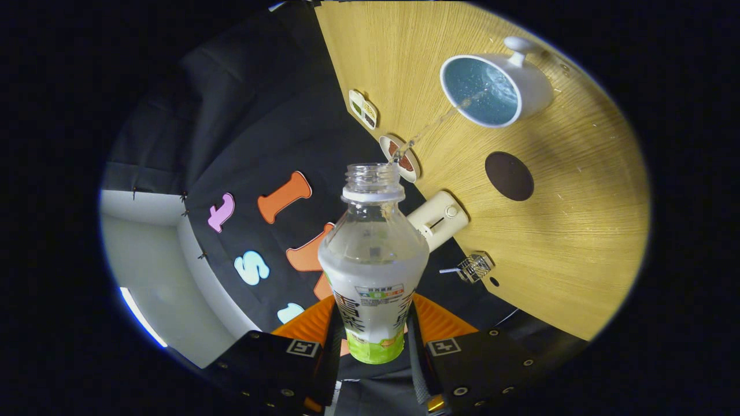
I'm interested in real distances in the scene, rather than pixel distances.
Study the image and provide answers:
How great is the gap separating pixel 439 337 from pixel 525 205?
303 millimetres

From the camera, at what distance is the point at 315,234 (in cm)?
79.3

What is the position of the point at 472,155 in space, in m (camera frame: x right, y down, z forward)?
(0.183, -0.129, 0.308)

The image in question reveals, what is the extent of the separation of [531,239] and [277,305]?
1126 millimetres

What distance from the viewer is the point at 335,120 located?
0.792 metres

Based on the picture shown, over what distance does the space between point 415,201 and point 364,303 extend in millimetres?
684

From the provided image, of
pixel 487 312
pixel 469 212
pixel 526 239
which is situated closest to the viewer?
pixel 526 239

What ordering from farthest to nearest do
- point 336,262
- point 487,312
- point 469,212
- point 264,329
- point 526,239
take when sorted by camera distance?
point 264,329 → point 487,312 → point 469,212 → point 526,239 → point 336,262

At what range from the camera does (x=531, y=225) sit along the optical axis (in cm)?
26.1

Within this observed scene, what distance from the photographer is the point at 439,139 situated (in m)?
0.359

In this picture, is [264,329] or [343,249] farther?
[264,329]

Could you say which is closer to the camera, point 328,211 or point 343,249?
point 343,249

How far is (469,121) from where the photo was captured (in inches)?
9.76

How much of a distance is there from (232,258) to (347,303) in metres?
1.147

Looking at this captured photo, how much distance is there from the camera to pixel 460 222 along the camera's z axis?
455 mm

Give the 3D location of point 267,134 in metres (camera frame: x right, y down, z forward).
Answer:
(-0.583, -0.504, 0.825)

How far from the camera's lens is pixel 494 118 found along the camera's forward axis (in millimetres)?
129

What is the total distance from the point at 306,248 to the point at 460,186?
68.1 cm

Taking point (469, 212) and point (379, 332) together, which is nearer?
point (379, 332)

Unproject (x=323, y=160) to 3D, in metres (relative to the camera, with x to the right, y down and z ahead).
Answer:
(-0.231, -0.281, 0.796)

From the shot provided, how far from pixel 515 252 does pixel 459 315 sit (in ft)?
2.011

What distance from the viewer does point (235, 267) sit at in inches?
33.58

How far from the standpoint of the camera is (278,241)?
813 millimetres
